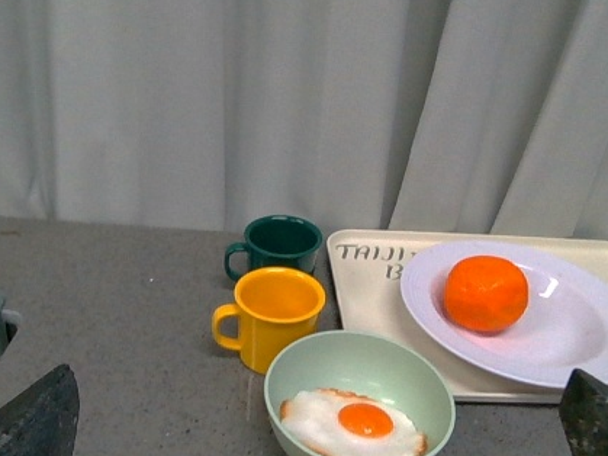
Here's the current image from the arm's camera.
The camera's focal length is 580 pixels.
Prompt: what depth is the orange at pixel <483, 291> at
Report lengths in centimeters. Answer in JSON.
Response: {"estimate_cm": 53.1}

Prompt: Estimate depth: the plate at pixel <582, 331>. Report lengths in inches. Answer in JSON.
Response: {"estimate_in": 22.7}

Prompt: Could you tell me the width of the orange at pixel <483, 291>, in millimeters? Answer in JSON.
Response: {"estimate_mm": 76}

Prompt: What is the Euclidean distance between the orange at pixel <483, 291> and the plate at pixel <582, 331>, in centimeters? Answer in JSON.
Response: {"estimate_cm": 13.2}

